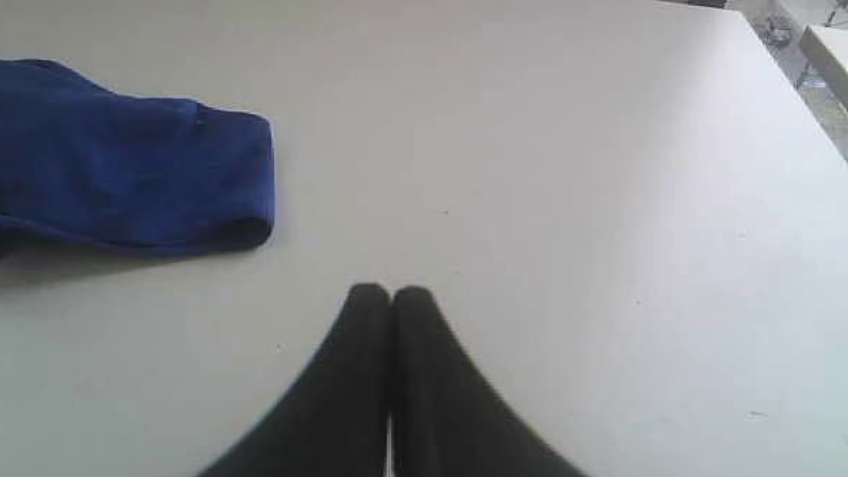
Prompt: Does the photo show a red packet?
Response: no

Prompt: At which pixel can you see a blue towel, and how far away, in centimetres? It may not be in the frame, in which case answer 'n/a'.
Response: column 107, row 176, 39 centimetres

